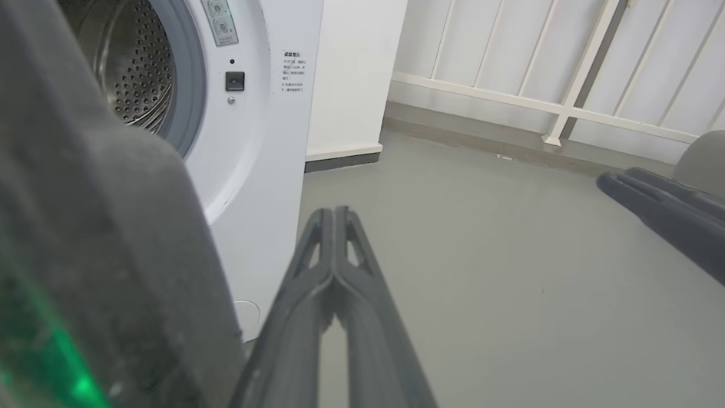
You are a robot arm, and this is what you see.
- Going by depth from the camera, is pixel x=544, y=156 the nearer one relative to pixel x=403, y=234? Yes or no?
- no
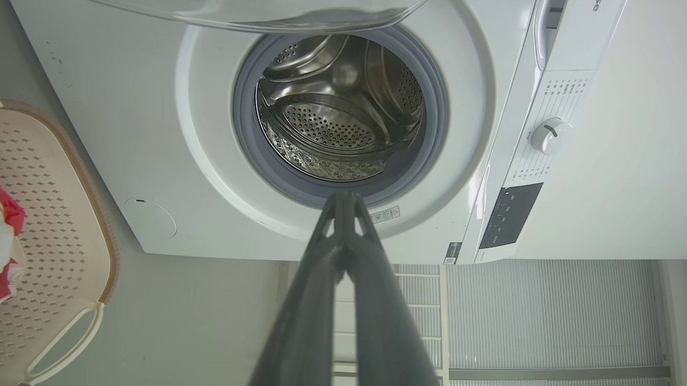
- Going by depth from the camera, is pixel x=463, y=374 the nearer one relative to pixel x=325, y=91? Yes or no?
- no
